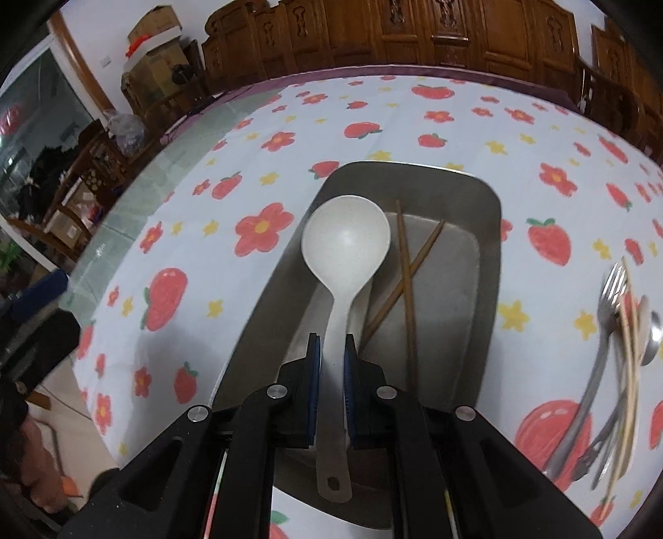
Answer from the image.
Based on this photo, what's the distance between the surface at (303, 311) and the surface at (395, 341)? No need to be exact. Use a full sentence.
The straight-line distance between the surface at (303, 311) and the surface at (395, 341) is 69 millimetres.

Could you estimate how far the surface at (395, 341) is from the camera? No need to be exact. Use a full sentence.
The surface at (395, 341) lies at roughly 159 millimetres from the camera.

Can you tell how far the surface at (303, 311) is from the camera? No need to be exact. Use a full sentence.
From where the picture was taken, the surface at (303, 311) is about 185 millimetres away.

How far is the surface at (145, 256) from where the picture was taken? No need to be exact. Use a full sentence.
The range from the camera to the surface at (145, 256) is 299 millimetres.

What is the depth value of the surface at (408, 276)? No need to be exact. Use a full sentence.
Judging by eye, the surface at (408, 276) is 175 millimetres from the camera.

Say how far the surface at (133, 394) is from the surface at (512, 334). No need to be exact. Use a full sentence.
Taking depth into account, the surface at (133, 394) and the surface at (512, 334) are 346 millimetres apart.

How far away from the viewer does the surface at (277, 305) sit? No need to be exact. Use a full sentence.
Along the camera's viewing axis, the surface at (277, 305) is 153 millimetres out.

